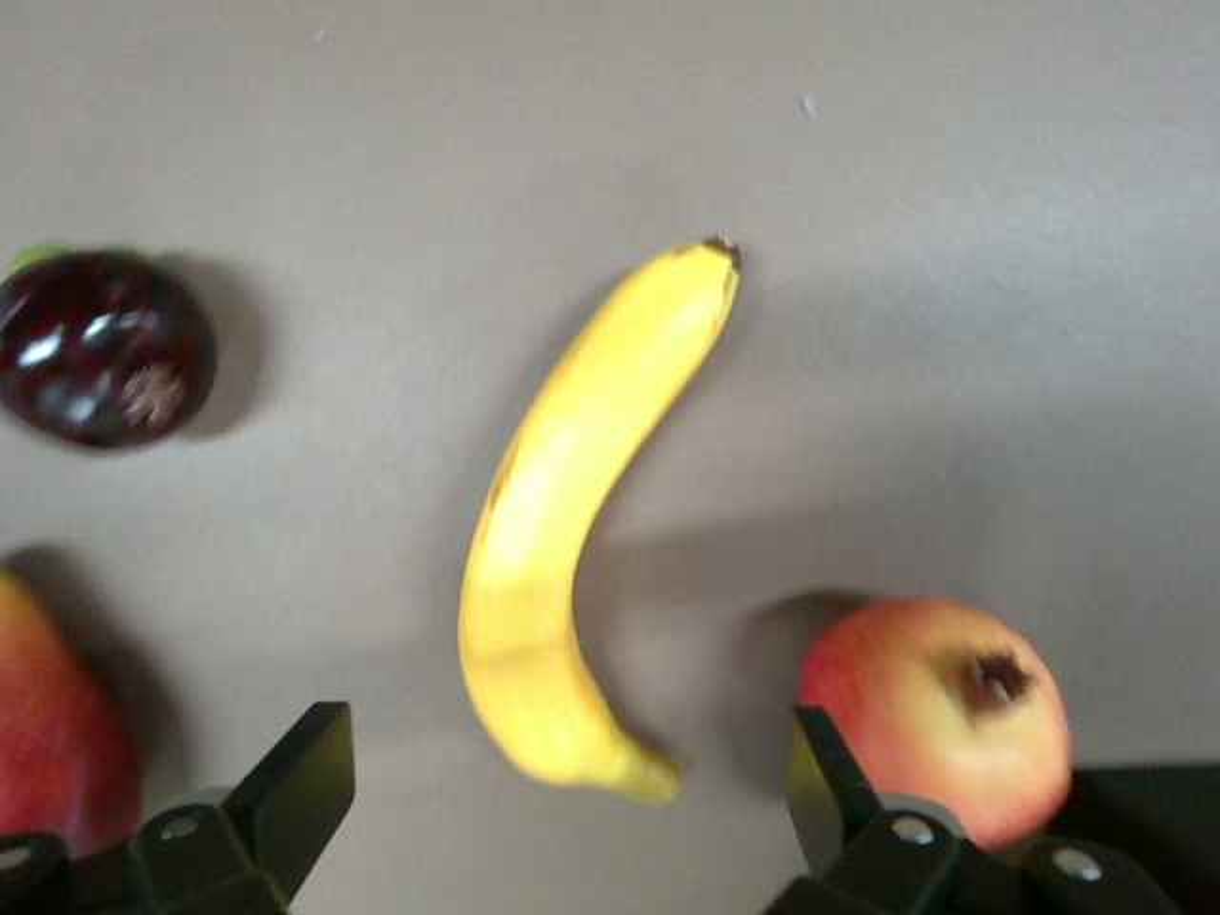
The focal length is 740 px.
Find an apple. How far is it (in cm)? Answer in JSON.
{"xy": [942, 700], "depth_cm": 20.0}
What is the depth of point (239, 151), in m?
0.244
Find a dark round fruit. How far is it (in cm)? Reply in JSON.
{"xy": [107, 344], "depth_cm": 20.5}
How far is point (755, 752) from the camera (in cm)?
27.4
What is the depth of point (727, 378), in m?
0.256
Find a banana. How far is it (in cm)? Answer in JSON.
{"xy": [607, 391], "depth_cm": 21.9}
